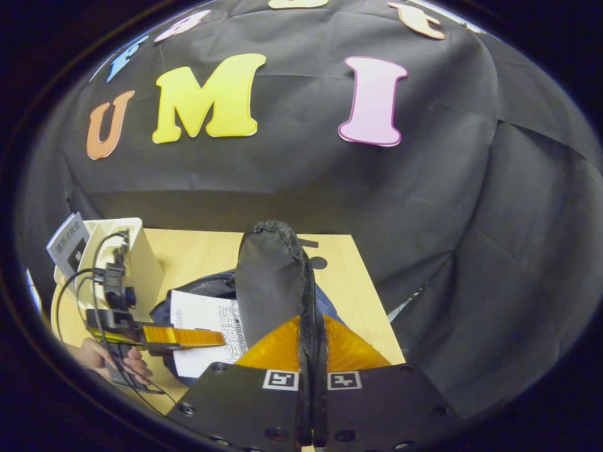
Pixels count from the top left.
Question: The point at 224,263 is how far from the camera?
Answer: 601 mm

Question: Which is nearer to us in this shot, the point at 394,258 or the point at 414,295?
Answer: the point at 394,258

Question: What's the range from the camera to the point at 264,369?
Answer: 64 mm

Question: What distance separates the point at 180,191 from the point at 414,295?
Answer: 1171 mm

